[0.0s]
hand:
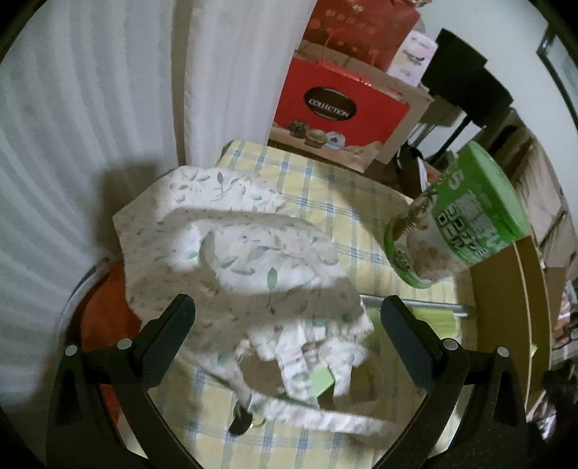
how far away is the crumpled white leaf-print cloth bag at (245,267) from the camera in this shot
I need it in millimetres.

About 121 mm from the camera.

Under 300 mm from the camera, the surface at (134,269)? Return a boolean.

true

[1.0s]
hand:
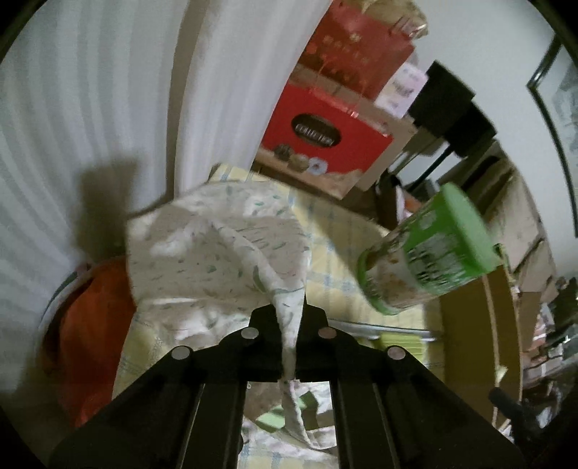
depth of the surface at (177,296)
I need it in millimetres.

The surface at (177,296) sits about 142 mm away.

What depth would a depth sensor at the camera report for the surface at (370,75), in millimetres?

The surface at (370,75) sits about 418 mm away.

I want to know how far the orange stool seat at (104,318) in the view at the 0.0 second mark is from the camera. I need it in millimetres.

I'd say 218 mm.

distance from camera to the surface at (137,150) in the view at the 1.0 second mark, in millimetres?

It's about 178 mm away.

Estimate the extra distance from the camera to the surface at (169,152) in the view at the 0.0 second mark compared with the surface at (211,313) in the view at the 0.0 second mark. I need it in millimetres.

It's 106 mm farther away.

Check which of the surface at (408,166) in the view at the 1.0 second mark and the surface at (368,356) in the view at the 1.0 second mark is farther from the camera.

The farther one is the surface at (408,166) in the view at the 1.0 second mark.

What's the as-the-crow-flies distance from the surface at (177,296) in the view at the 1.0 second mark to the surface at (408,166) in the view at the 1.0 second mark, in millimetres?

Close to 1136 mm.

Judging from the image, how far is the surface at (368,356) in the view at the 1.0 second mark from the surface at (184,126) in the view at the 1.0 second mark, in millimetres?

That's roughly 208 mm.

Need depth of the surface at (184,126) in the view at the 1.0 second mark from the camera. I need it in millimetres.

I'd say 167 mm.

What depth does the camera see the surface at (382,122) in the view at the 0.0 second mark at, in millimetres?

I'd estimate 432 mm.

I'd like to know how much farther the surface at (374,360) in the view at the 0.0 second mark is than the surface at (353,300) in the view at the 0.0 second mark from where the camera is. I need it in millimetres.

The surface at (374,360) in the view at the 0.0 second mark is 47 mm farther back.

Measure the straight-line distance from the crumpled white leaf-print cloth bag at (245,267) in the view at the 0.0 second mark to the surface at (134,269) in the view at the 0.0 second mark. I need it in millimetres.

Close to 107 mm.

